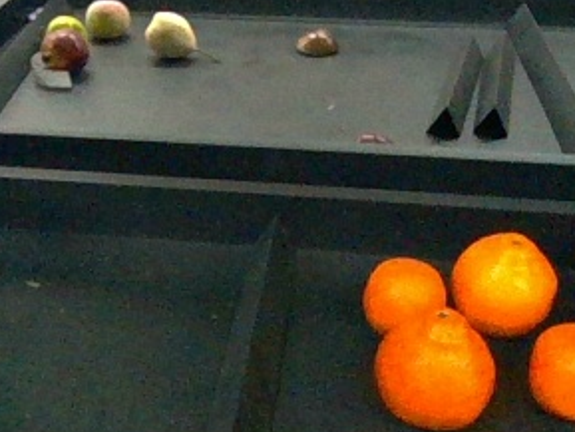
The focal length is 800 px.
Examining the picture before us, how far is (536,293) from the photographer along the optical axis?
0.725 m

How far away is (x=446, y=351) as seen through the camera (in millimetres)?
635

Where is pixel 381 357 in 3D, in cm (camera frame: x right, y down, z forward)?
(7.6, 11.8, 67.1)

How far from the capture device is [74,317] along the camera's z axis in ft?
2.511

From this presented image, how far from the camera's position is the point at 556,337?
674mm

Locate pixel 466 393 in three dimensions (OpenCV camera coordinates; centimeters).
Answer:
(13.7, 13.7, 62.7)

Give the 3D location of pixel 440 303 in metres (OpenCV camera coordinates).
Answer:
(0.137, 0.079, 0.732)

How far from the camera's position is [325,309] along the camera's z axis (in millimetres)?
785

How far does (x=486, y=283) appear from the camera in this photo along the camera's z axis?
0.732 m

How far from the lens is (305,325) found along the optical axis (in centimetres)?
76.5

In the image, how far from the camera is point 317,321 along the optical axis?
77.1cm

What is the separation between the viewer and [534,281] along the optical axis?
72.6cm
